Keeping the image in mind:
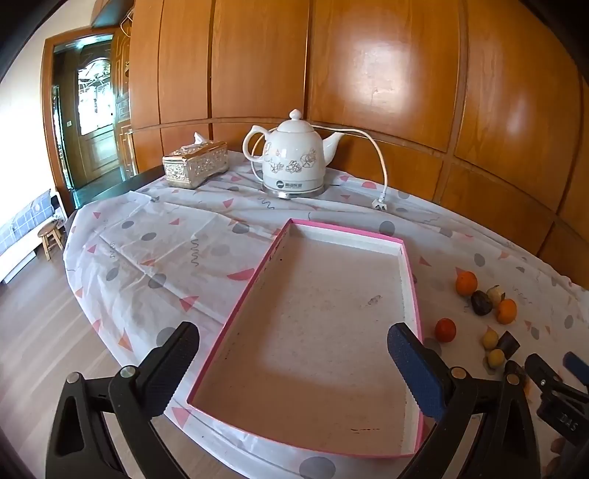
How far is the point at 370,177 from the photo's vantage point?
0.541m

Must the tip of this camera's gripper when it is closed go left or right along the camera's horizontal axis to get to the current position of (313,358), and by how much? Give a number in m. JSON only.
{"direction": "right", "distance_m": 0.020}

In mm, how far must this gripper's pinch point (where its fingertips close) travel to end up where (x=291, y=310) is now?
126

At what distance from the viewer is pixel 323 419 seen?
0.157 metres

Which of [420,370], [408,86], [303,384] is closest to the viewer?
[420,370]

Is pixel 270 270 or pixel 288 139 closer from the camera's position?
pixel 270 270

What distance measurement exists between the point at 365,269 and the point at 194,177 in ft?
1.607

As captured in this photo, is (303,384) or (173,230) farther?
(173,230)

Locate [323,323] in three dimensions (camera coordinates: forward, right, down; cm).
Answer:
(24.0, 3.3, 7.4)

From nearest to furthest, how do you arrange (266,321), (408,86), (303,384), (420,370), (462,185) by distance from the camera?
(420,370), (303,384), (266,321), (408,86), (462,185)

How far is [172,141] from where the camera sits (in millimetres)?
829

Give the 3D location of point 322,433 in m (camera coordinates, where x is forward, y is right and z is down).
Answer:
(0.146, 0.025, 0.149)

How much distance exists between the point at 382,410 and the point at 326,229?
26.7 cm

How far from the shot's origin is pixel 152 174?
2.227ft

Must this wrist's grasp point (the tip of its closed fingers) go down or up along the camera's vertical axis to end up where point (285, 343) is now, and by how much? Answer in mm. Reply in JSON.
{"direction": "down", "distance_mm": 54}

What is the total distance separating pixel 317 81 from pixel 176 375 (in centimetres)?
64.1

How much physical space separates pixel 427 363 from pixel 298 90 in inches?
25.62

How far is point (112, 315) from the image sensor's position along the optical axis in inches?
9.29

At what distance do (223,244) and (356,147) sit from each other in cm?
40.9

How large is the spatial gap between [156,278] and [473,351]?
0.447 metres

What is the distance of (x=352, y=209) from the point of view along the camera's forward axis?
0.417 metres

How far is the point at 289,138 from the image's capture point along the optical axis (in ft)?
1.427

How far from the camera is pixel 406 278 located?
0.275 m

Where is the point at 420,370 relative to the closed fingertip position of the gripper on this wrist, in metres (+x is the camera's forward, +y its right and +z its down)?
(-0.059, 0.051, 0.010)

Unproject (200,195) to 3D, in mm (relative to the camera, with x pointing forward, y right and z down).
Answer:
(499, -221, -147)

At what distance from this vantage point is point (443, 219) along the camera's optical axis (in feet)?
1.465
